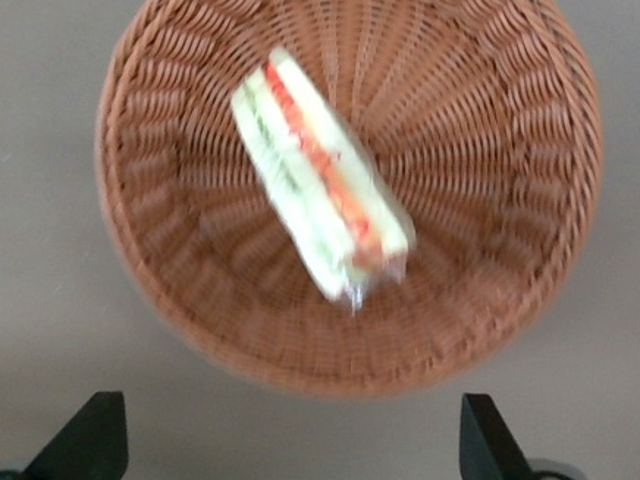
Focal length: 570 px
What's the range from the camera to the sandwich at pixel x=320, y=194? Tell me briefly.
About 28.5 cm.
Is the basket at pixel x=176, y=50 more than 50 cm from where the picture was taken?
No
Which of these is closer to the viewer: pixel x=636, y=353 or pixel x=439, y=121? Tell me briefly.
It looks like pixel x=439, y=121 is nearer.
Judge whether pixel x=372, y=99 lies more than 20 cm away from the camera.
Yes
90 cm — is pixel x=74, y=234 closer than that to the camera?
Yes
How far is the basket at pixel x=176, y=50 to the sandwich at pixel x=320, y=194? Tell me briefly.
Looks like 12.9 cm.
Is pixel x=229, y=191 nearer to the point the photo was taken from than pixel x=49, y=379?
Yes
